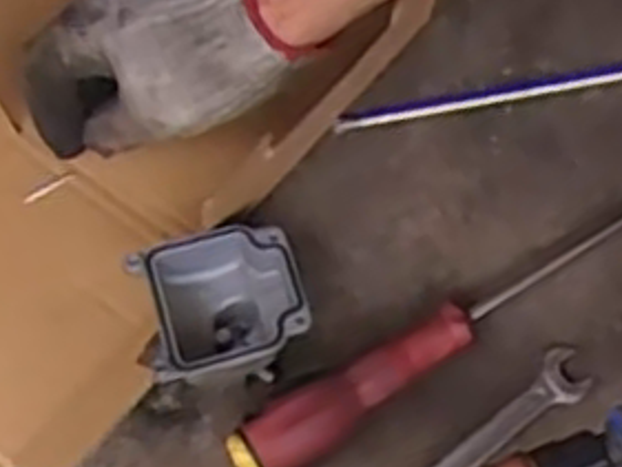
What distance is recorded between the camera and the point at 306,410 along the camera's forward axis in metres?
0.513

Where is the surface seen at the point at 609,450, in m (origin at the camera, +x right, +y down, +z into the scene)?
(0.113, 0.082, 0.471)

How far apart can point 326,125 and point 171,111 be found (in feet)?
0.351

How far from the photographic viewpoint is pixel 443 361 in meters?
0.541

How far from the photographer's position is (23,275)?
0.605m

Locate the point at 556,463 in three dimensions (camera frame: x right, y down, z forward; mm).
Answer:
(92, 85, 466)

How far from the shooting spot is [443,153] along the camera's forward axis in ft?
1.975

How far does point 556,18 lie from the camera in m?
0.641

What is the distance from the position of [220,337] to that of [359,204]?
96 mm

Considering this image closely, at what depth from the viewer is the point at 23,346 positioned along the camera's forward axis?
1.923 ft

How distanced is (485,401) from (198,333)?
128 millimetres

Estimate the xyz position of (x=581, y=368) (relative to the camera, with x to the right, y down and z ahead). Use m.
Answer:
(0.118, 0.059, 0.542)

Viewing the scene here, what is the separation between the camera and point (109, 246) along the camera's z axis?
2.008 ft

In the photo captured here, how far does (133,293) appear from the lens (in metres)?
0.579

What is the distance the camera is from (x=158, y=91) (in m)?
0.531
